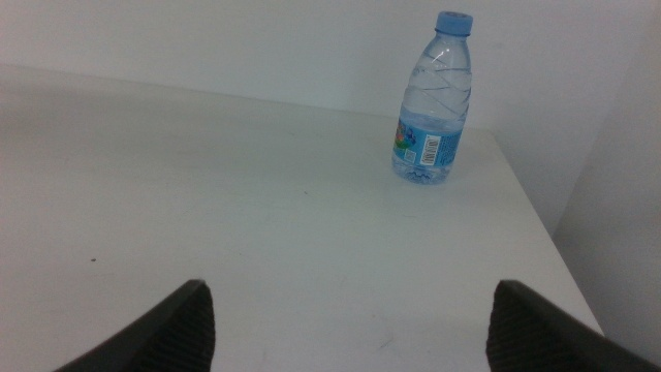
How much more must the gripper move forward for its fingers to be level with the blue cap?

346 millimetres

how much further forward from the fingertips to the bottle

347 millimetres

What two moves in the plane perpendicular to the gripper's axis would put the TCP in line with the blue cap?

102 millimetres right, 62 millimetres up

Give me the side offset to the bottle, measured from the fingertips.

93 millimetres right

